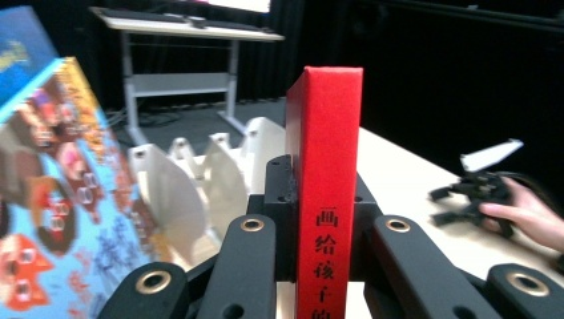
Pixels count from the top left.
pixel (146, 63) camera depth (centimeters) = 196.8
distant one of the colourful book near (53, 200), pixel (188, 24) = pixel (188, 24)
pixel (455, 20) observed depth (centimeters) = 135.8
